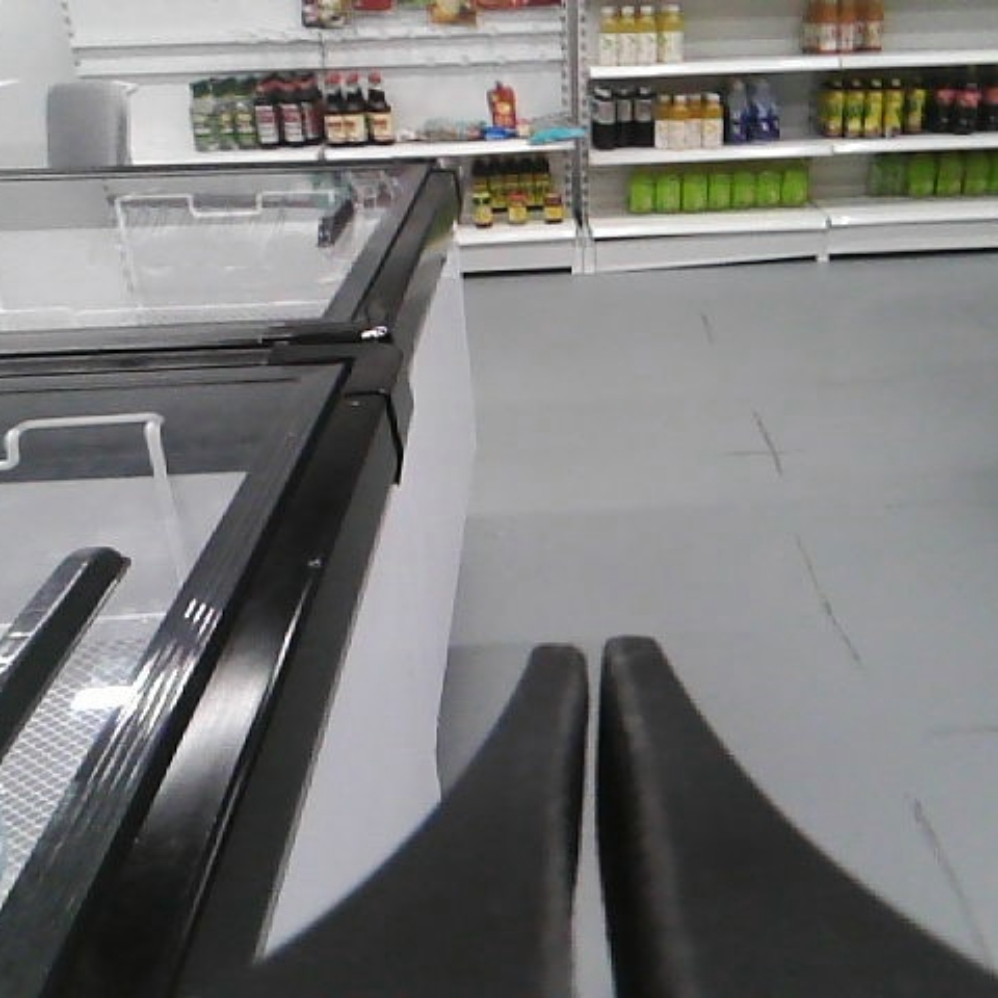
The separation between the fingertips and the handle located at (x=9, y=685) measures 17.4 inches.
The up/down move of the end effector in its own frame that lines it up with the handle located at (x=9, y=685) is 7.8 inches down.
